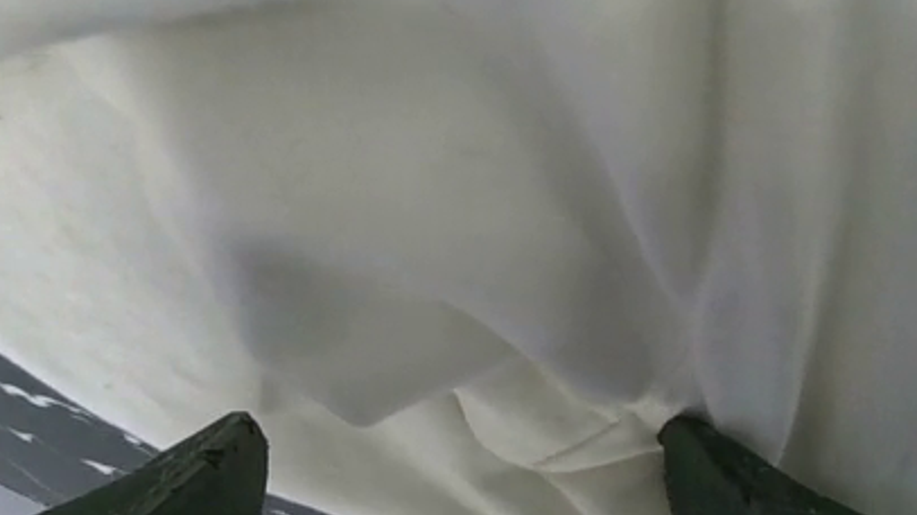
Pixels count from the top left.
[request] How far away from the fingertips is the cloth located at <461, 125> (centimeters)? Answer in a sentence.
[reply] That's about 5.4 cm.
